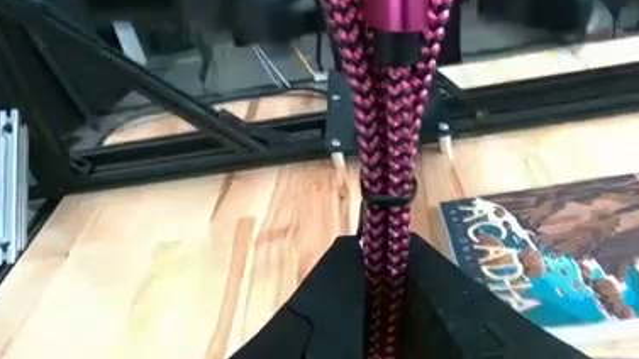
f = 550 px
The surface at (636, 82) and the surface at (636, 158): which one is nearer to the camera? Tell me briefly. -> The surface at (636, 158), it seems.
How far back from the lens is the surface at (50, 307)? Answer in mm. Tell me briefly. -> Looks like 444 millimeters.
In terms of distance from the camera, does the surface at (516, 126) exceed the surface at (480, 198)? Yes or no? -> Yes.
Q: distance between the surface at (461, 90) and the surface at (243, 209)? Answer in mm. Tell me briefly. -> Estimated: 263 millimeters.
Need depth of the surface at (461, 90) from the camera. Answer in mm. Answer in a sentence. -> That's 583 millimeters.
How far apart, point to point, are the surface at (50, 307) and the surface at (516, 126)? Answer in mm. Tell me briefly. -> Approximately 446 millimeters.
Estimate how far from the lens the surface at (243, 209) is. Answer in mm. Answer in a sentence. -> It's roughly 511 millimeters from the lens.
